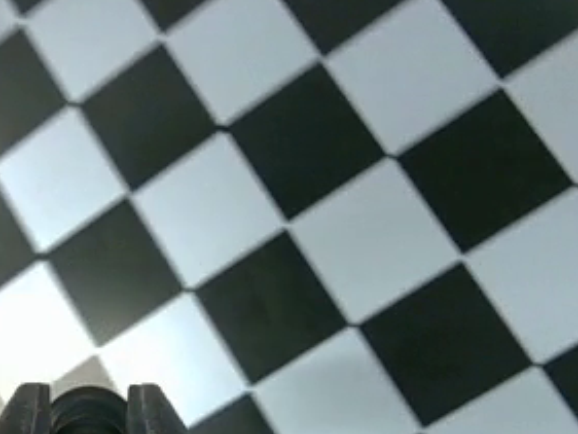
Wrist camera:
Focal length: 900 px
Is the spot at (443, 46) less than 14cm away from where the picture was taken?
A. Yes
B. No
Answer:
B.
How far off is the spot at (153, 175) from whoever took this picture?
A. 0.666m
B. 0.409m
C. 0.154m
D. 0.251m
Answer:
D.
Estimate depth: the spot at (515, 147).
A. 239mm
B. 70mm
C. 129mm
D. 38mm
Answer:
A.
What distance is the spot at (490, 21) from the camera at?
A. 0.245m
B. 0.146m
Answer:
A.
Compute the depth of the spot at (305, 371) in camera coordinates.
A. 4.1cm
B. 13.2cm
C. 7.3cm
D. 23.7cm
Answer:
D.
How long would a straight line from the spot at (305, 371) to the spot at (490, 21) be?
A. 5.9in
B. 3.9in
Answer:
B.
